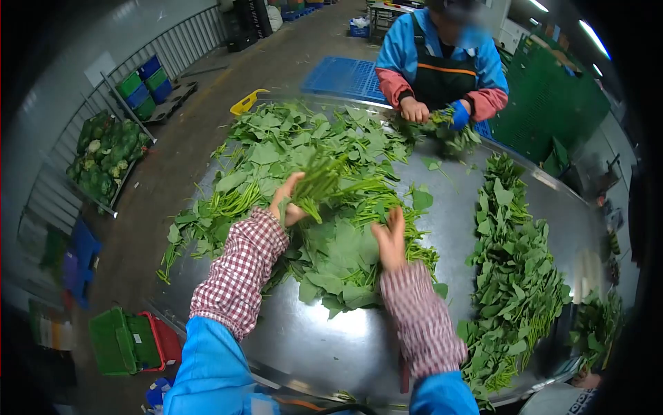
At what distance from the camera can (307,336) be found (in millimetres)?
509

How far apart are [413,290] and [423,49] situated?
78.2 centimetres

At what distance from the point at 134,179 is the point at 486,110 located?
10.913ft

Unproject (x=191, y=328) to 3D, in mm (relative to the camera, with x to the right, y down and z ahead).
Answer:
(-198, 177, 248)

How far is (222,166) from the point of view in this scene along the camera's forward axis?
77.5cm

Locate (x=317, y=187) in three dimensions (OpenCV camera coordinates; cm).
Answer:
(-0.3, -4.6, 37.2)

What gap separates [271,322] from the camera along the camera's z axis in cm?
53.0

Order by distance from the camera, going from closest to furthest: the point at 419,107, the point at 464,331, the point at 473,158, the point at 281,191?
the point at 281,191
the point at 464,331
the point at 419,107
the point at 473,158

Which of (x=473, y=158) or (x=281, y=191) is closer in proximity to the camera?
(x=281, y=191)

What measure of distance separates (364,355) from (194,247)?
0.642 m

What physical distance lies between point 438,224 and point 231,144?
2.815 feet

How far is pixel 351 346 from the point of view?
0.488 metres

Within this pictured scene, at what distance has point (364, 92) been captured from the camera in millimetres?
1925

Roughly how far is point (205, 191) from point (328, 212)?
50.5cm

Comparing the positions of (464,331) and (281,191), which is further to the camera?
(464,331)

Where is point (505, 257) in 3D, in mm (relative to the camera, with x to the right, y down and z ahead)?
(574, 134, 455)

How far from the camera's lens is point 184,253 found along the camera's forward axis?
0.634m

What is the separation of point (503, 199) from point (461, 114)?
0.329m

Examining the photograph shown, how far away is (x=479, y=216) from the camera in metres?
0.571

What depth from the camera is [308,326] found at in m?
0.523

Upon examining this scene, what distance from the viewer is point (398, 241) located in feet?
1.200

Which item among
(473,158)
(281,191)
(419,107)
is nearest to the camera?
(281,191)

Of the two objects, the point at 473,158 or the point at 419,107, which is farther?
the point at 473,158
